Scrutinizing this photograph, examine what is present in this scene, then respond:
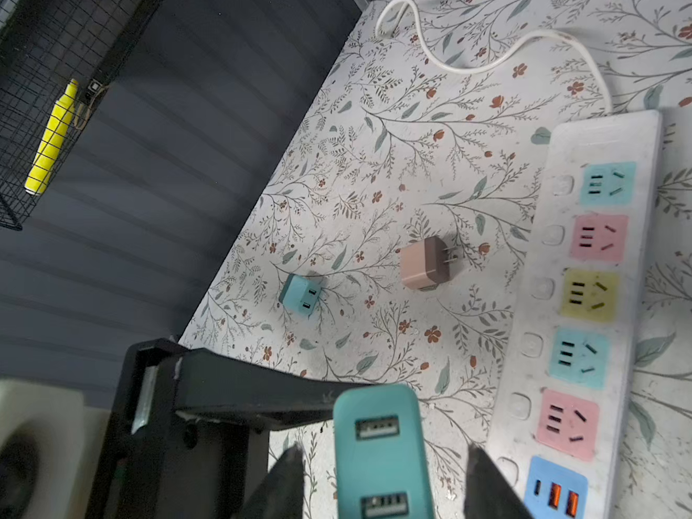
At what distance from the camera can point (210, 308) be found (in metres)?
0.656

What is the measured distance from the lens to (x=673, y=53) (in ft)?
0.907

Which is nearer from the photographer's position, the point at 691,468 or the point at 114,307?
the point at 691,468

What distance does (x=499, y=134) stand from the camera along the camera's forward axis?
370 mm

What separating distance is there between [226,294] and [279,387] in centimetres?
53.5

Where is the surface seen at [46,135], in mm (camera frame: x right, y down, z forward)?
(-312, -123, 413)

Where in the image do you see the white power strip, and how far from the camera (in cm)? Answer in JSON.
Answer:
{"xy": [585, 313], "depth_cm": 23.0}

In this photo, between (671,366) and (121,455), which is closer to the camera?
(121,455)

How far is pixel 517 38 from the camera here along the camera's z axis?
1.313 ft

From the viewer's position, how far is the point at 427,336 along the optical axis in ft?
1.125

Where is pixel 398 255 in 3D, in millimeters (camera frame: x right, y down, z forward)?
(63, -4, 406)

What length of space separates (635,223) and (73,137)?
1.801 ft

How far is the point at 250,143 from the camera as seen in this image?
68.3cm

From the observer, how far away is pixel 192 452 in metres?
0.134

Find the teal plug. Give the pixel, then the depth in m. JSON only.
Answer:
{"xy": [382, 476], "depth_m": 0.096}

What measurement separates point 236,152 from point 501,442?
0.613 meters

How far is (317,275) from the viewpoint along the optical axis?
0.489m

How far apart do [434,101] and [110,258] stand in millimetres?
556

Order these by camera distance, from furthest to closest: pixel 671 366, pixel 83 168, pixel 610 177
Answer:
1. pixel 83 168
2. pixel 610 177
3. pixel 671 366
